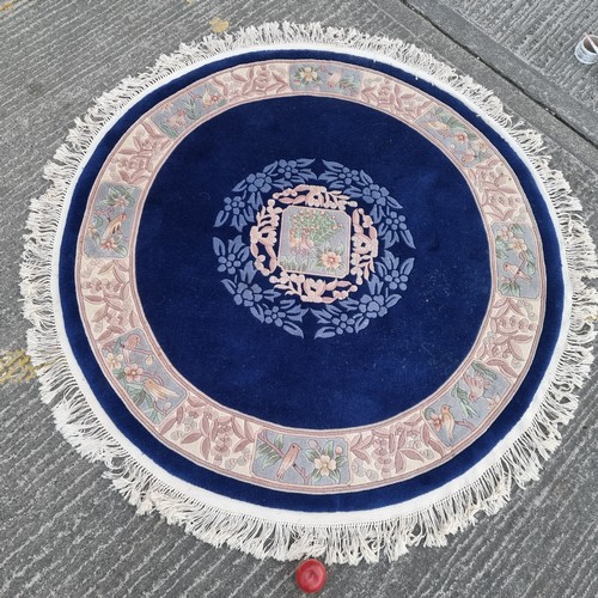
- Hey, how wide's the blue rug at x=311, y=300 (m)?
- 1.50 m
